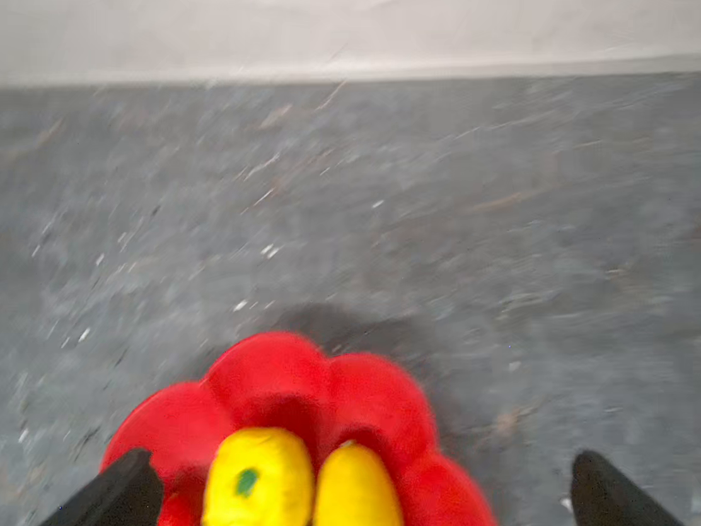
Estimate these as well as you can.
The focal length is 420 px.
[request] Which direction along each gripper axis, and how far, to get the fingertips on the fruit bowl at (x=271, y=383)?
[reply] left 7.0 centimeters; down 14.0 centimeters; forward 15.9 centimeters
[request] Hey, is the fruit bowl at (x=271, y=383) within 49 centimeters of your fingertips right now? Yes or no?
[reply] yes
